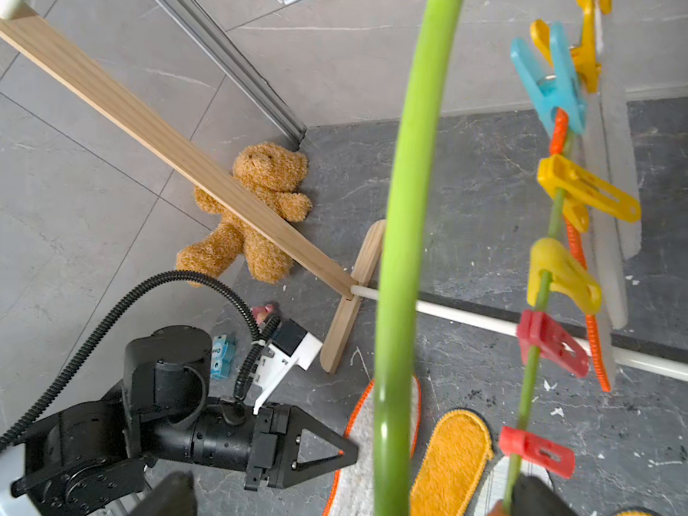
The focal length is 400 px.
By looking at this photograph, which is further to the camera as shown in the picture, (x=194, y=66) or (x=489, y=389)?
(x=194, y=66)

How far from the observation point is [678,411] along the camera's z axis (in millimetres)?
319

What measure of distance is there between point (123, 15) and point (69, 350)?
52.0 centimetres

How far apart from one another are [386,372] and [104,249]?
71.6cm

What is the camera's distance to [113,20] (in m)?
0.653

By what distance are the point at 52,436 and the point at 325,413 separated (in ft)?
0.976

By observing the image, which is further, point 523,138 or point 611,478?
point 523,138

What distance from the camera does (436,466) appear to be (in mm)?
404

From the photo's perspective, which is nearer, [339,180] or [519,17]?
[519,17]

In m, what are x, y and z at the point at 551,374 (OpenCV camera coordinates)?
(0.208, 0.109, 0.387)

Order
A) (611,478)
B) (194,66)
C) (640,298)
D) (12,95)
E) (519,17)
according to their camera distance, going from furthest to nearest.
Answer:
(194,66), (12,95), (519,17), (640,298), (611,478)

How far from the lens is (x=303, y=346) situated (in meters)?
0.401

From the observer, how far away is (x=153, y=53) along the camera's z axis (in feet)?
2.291

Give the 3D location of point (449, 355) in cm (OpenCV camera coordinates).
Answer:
(12.5, 10.8, 46.0)

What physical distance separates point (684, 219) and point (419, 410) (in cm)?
32.6

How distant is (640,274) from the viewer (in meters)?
0.377

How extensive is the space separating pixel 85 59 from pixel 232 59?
512 millimetres

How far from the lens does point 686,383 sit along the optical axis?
324 mm

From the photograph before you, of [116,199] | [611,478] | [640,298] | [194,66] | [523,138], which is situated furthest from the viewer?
[194,66]

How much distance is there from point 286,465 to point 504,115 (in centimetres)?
50.1

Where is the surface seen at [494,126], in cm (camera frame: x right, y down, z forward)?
(21.6, -17.6, 56.2)

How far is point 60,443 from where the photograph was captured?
0.320 metres

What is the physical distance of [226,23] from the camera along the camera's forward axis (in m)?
0.724
